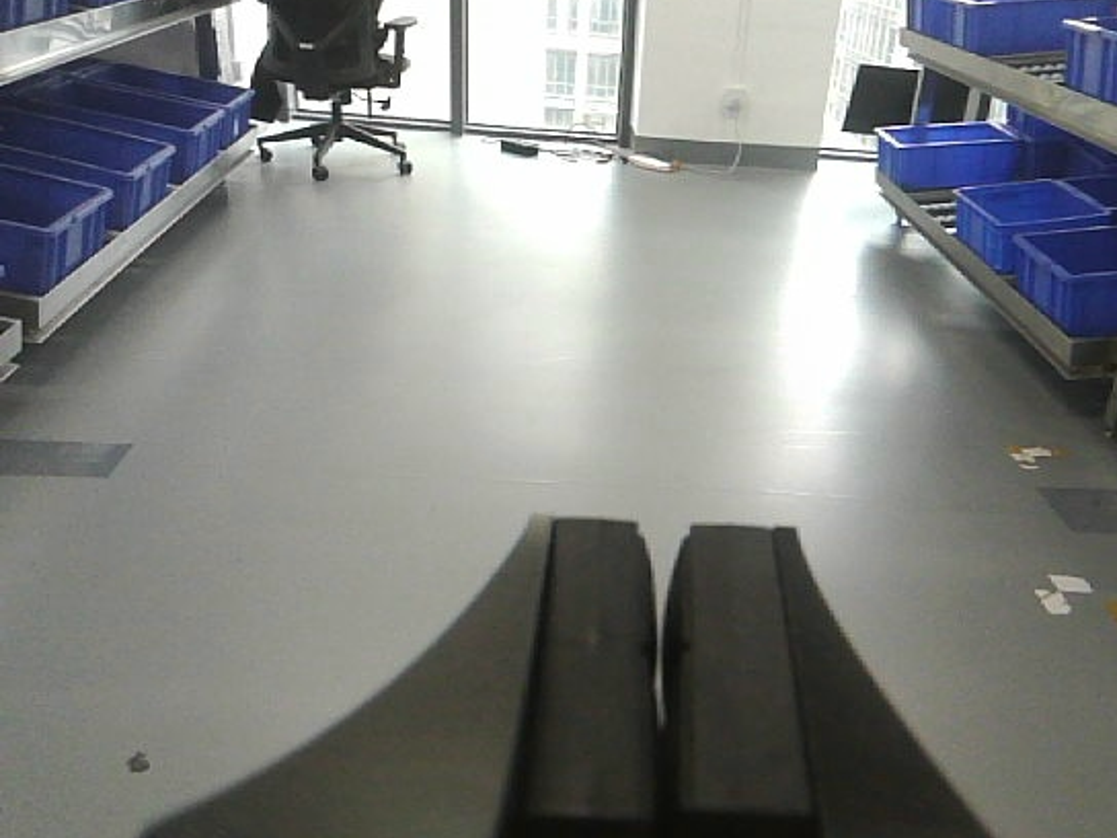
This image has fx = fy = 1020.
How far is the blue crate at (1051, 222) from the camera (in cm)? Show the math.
Physical size: about 43.3 cm
Opposite edges: (957, 233), (1108, 217)
Size in pixels = sqrt((1108 - 957)^2 + (233 - 217)^2) = 152 px
Depth = focal length * physical size / size in pixels = 1020 * 43.3 / 152 = 290.6 cm
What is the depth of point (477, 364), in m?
2.475
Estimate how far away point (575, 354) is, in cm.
257.2
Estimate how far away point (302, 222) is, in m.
3.337
